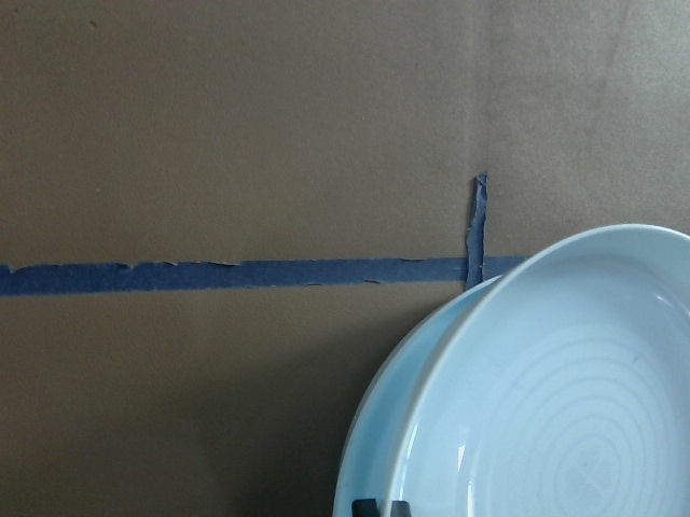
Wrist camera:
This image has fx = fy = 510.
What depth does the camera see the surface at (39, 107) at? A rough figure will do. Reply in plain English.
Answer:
The depth is 15cm.
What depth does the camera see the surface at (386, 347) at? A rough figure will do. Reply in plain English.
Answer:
The depth is 20cm.
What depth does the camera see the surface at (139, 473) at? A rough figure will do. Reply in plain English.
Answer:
The depth is 17cm.
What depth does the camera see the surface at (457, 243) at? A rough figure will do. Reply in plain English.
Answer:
The depth is 21cm.
